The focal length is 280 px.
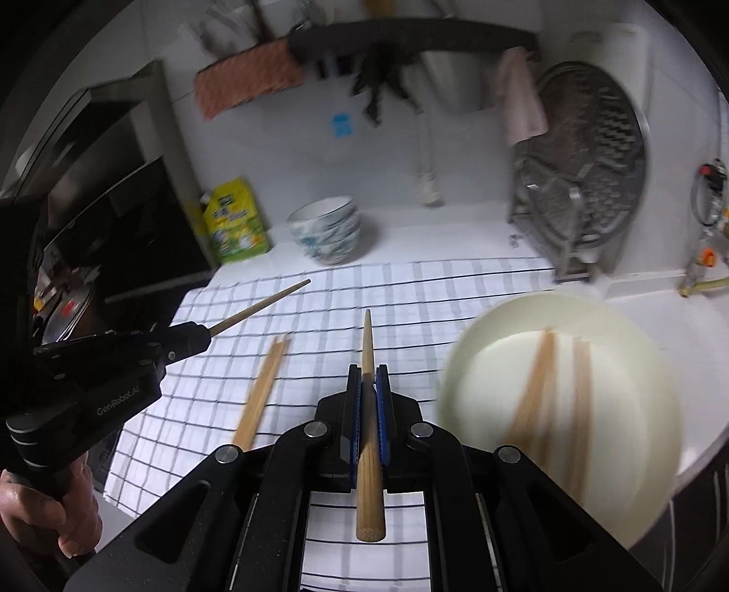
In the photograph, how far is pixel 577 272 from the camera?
37.7 cm

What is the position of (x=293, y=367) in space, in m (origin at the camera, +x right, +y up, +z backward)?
(-0.095, -0.075, -0.355)

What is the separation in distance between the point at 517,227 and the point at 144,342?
2.066 ft

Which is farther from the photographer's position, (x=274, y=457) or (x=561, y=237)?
(x=561, y=237)

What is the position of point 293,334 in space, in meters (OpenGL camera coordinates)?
(-0.104, -0.035, -0.396)

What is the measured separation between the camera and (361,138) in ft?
1.474

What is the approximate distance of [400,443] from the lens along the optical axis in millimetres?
78

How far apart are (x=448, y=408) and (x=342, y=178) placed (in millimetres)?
454

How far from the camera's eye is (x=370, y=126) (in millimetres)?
431

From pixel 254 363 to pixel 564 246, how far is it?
1.648ft

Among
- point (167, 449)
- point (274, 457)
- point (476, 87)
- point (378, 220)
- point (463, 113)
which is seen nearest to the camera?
point (274, 457)

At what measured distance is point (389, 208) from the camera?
55.1 cm

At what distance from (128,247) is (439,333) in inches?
28.28

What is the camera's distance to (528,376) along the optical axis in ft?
0.873

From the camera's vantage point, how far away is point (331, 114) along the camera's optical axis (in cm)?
41.5

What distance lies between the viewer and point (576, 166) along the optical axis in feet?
0.957

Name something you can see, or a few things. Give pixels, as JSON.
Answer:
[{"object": "plate", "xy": [638, 345]}]

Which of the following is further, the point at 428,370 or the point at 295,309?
the point at 295,309
